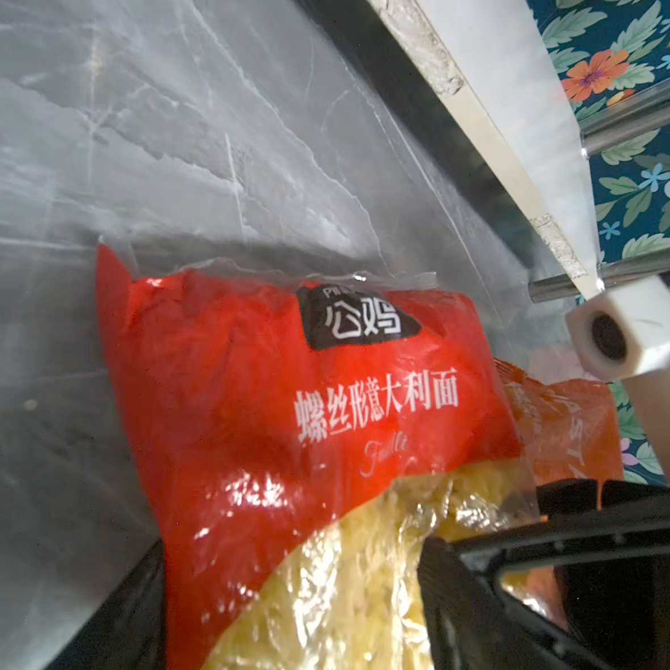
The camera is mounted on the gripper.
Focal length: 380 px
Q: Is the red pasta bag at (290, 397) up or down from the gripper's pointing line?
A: The gripper should go up.
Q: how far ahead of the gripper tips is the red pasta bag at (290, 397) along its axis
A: 1.1 in more.
